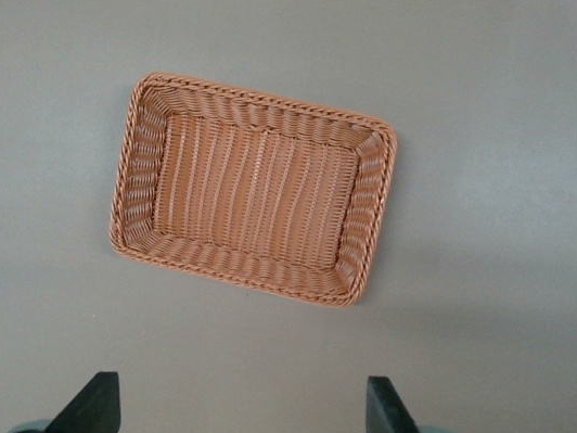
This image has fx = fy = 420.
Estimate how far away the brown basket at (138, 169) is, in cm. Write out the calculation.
True size ≈ 34.4 cm
Edges: (119, 161), (380, 218)
Apparent size = √((380 - 119)² + (218 - 161)²) = 267 px
Distance from the camera = focal length · true size / apparent size = 420 · 34.4 / 267 = 54.1 cm
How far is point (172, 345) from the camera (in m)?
0.628
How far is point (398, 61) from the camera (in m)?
0.568
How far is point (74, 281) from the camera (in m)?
0.629
